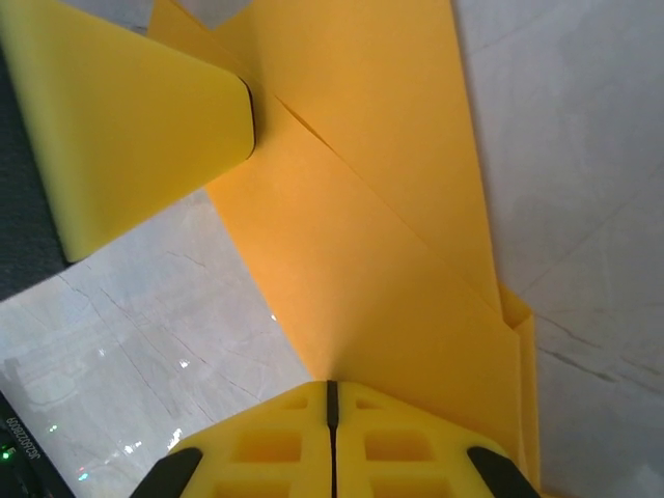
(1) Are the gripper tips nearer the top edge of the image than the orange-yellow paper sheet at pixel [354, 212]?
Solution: no
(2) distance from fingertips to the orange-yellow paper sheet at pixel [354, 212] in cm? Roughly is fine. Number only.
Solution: 5
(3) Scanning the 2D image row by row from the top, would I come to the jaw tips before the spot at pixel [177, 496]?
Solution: yes
